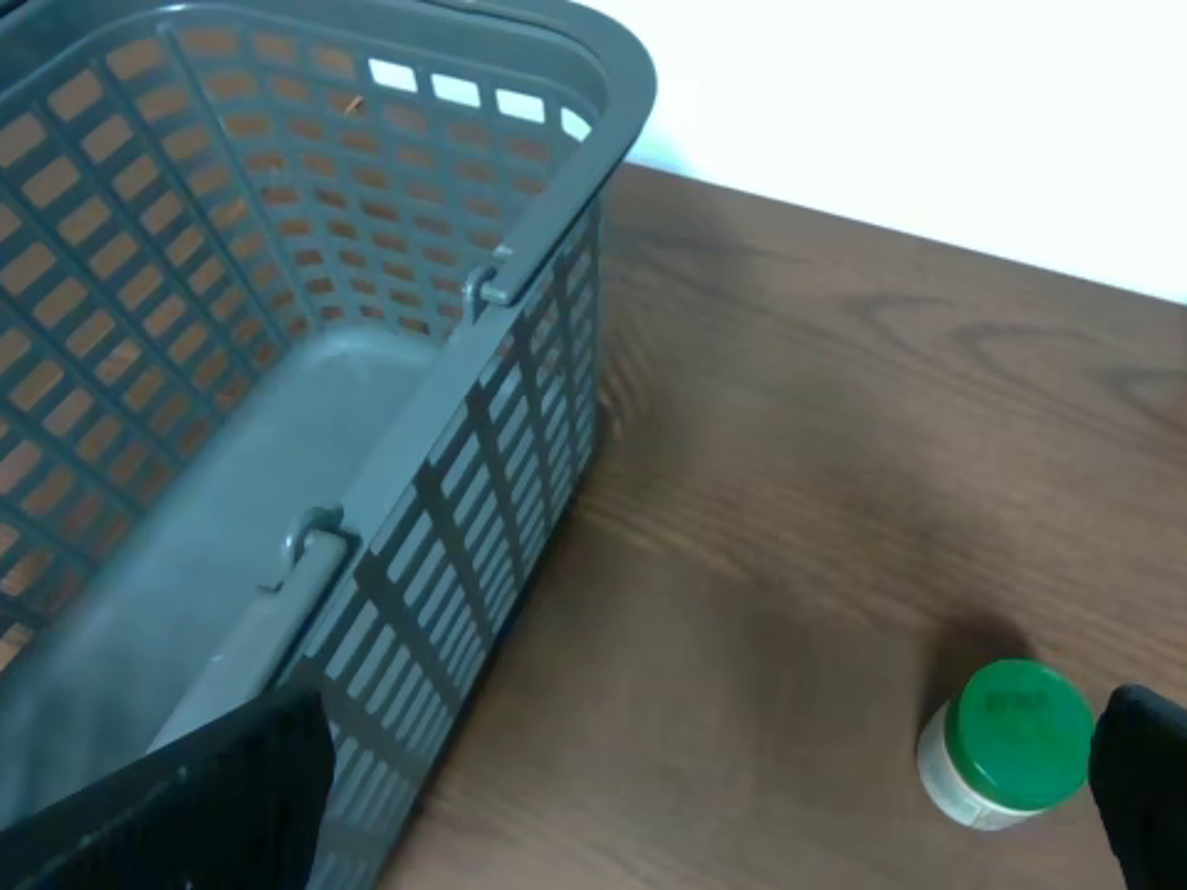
longest extent of the green-lidded jar: 9.3 cm.
deeper object, the grey plastic basket vs the green-lidded jar: The grey plastic basket.
Euclidean distance the green-lidded jar at pixel <1005, 740> to the grey plastic basket at pixel <258, 221>: 49.9 cm.
